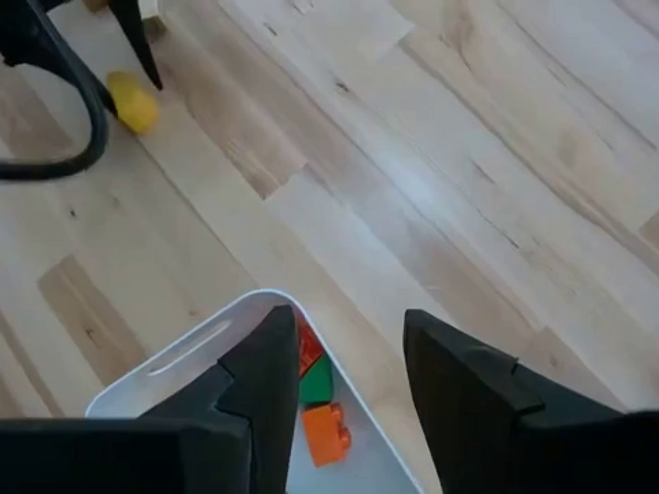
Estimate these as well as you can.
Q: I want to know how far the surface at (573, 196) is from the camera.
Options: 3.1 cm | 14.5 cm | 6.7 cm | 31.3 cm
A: 31.3 cm
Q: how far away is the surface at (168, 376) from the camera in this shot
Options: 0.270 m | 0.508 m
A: 0.270 m
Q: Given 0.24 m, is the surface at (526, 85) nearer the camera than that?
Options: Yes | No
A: No
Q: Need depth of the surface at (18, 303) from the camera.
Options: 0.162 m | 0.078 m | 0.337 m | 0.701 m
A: 0.337 m
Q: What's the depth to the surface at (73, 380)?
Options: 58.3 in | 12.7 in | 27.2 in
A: 12.7 in
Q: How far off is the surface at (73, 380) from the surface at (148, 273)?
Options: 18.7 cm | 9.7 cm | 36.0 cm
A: 9.7 cm
